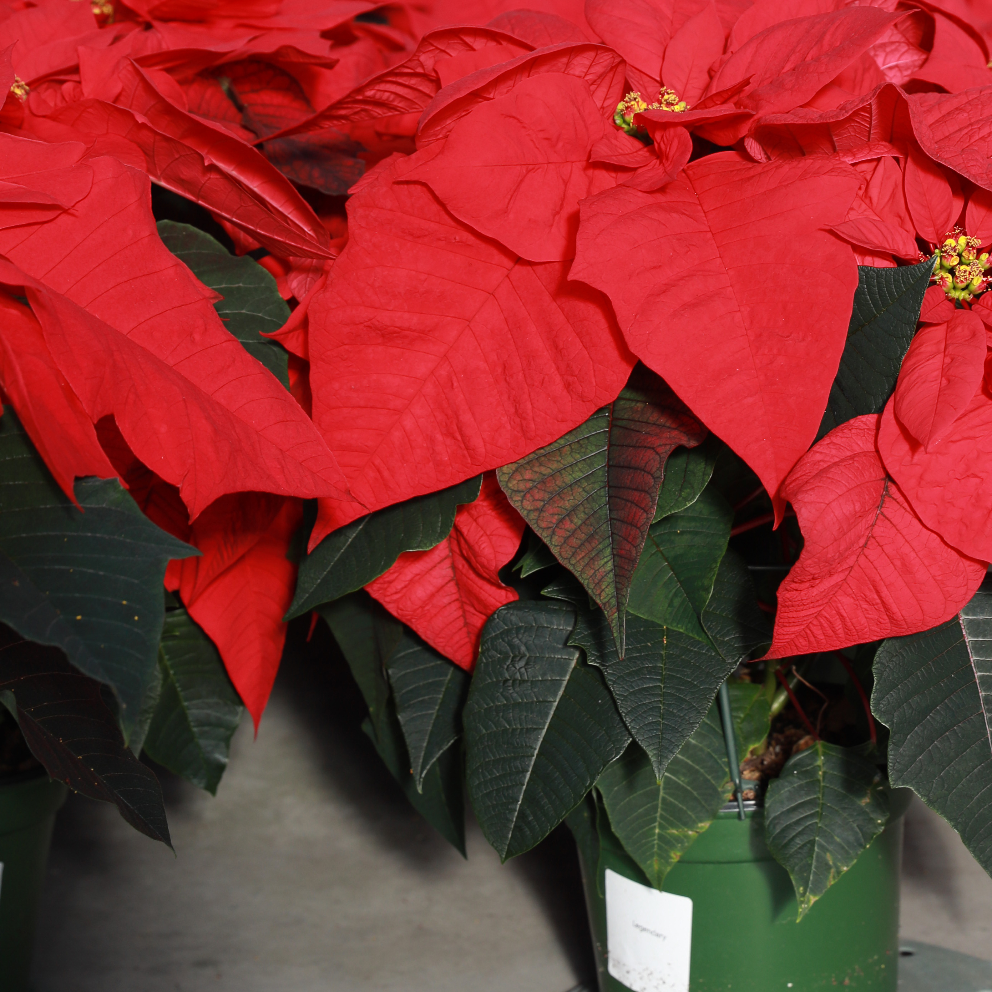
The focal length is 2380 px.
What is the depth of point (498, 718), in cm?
111.9
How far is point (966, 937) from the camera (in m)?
1.418
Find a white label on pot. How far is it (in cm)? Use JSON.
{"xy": [648, 940], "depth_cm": 122.1}
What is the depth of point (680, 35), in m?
1.071
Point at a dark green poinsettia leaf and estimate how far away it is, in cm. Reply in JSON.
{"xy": [987, 725], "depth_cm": 106.2}
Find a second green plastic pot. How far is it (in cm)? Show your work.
Position in the image: (759, 953)
Opposite edges: (596, 970), (896, 937)
Size in pixels = √((896 − 596)² + (970 − 937)²) = 302 px
Real size ≈ 15.5 cm
Distance = focal length × real size / size in pixels = 2380 × 15.5 / 302 = 122.2 cm
